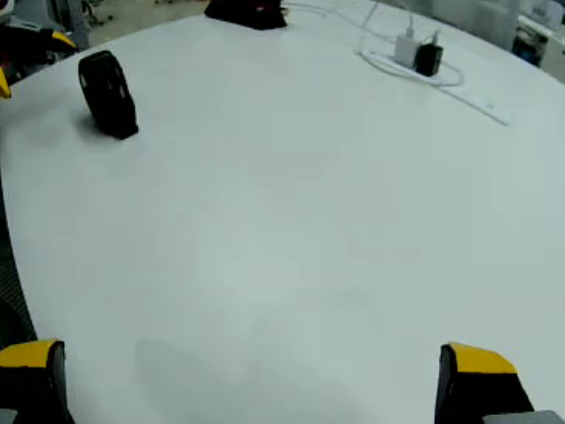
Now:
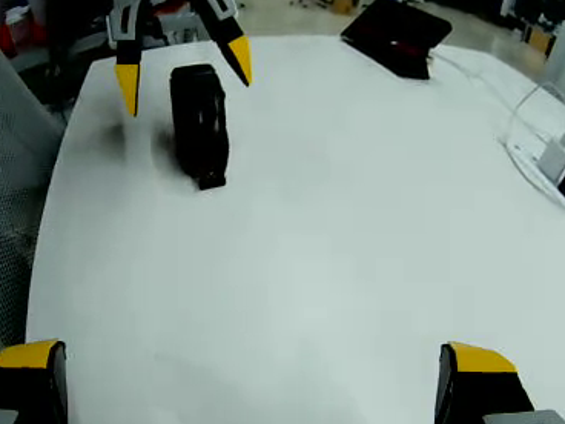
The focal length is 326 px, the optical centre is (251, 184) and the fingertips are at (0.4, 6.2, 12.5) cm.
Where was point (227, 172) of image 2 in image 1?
[138, 122]
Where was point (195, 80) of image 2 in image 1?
[97, 61]
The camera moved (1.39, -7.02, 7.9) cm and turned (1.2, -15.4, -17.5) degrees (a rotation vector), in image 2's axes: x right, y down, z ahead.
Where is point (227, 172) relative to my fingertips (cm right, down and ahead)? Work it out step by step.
In image 1: (138, 122)
Lens distortion: too large to triangulate
Depth by eye ≈ 28.8 cm
Right of the camera = (x − centre x) × depth / focal length = (227 − 251) × 28.8 / 326 = -2.1 cm
Down from the camera = (y − centre y) × depth / focal length = (172 − 184) × 28.8 / 326 = -1.1 cm
From the fingertips = (right, down, depth) − fingertips = (-2.1, -1.1, 28.8) − (0.4, 6.2, 12.5) = (-2.5, -7.3, 16.3) cm
Between the fingers? no
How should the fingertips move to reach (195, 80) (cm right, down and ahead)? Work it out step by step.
In image 1: (97, 61)
Lens distortion: too large to triangulate
Depth by eye ≈ 27.3 cm
Right of the camera ≈ -4.9 cm
Down from the camera ≈ -9.1 cm
From the fingertips = (right, down, depth) − fingertips = (-4.9, -9.1, 27.3) − (0.4, 6.2, 12.5) = (-5.3, -15.3, 14.8) cm
Between the fingers? no
